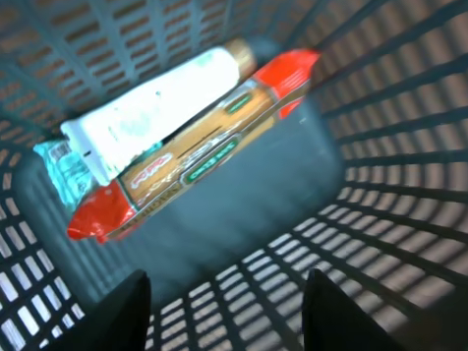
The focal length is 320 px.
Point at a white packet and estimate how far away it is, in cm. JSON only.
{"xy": [151, 109], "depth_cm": 32.5}
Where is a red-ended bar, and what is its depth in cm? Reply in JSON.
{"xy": [191, 158], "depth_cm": 31.4}
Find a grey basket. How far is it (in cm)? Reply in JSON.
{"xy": [417, 145], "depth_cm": 27.7}
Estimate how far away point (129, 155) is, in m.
0.32
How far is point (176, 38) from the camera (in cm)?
28.5
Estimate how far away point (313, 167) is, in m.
0.40
